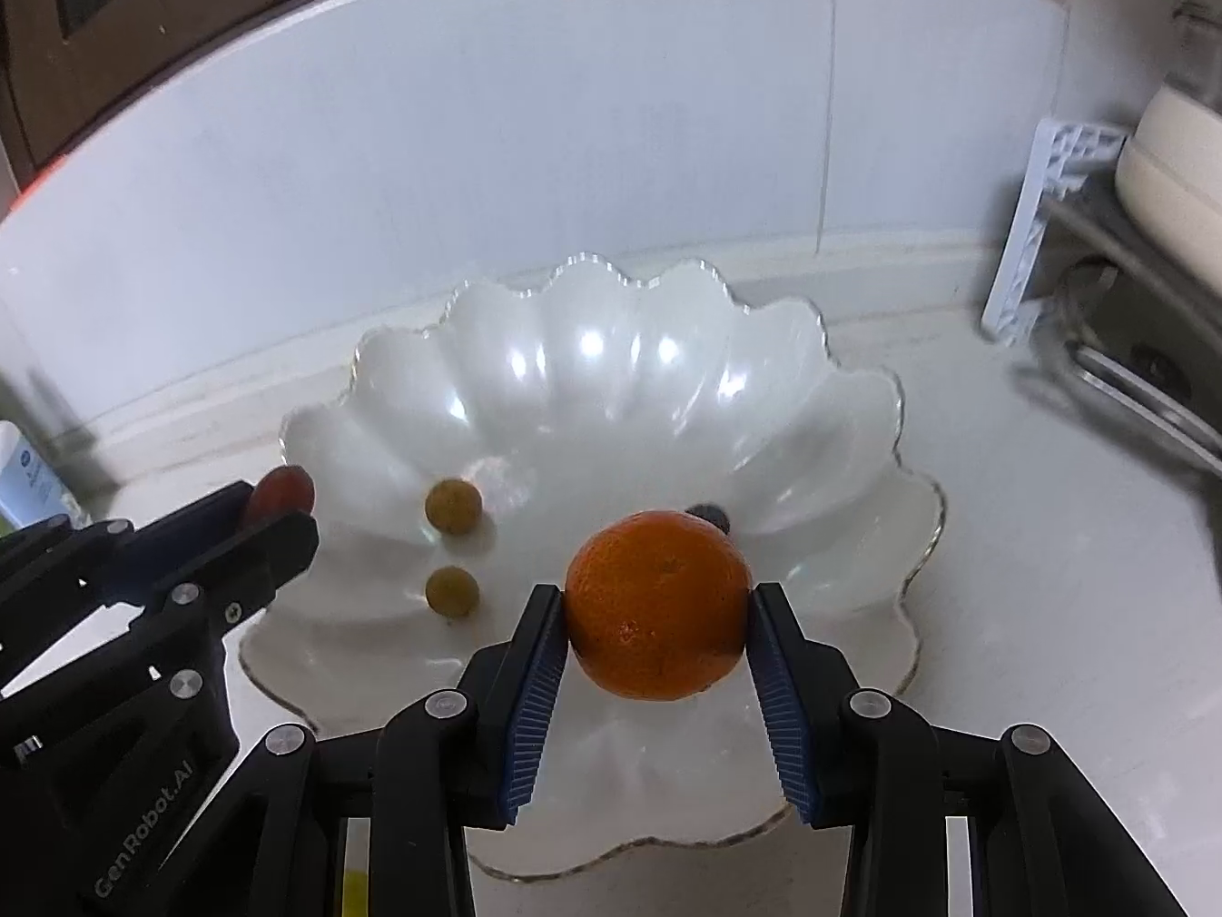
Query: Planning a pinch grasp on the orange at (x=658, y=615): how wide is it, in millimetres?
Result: approximately 39 millimetres
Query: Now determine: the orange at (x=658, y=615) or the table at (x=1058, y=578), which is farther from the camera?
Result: the table
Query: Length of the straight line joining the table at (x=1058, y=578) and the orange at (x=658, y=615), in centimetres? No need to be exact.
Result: approximately 24 centimetres
